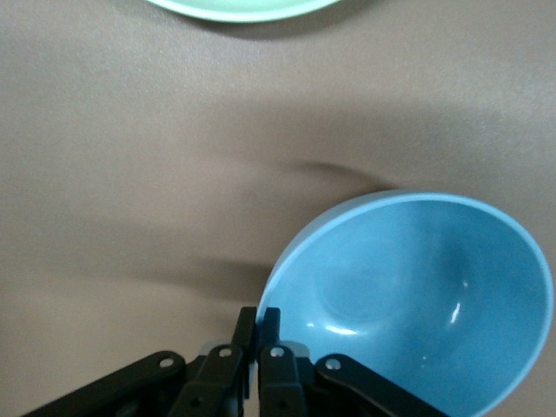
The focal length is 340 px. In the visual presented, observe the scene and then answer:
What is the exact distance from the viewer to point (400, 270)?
18.9cm

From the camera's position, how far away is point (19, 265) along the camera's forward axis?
0.675ft

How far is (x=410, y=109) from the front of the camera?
171 mm

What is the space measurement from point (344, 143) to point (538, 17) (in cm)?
10.4

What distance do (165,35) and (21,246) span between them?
0.498 ft

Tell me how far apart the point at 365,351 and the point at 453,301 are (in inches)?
2.25

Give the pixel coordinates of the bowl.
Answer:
(417, 300)

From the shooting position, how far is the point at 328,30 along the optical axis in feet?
0.523

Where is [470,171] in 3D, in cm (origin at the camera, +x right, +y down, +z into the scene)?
(10.2, -2.2, 18.1)

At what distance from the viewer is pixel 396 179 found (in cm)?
18.3

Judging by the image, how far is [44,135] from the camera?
0.586ft

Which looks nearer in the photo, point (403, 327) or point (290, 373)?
point (290, 373)

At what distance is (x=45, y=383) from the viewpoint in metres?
0.237

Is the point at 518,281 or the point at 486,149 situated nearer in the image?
the point at 518,281

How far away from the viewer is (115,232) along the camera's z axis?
19.7 centimetres

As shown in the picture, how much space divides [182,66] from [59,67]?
0.063m

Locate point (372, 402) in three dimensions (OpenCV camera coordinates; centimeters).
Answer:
(2.5, 5.3, 9.2)

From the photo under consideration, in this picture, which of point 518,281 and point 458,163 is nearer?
point 518,281
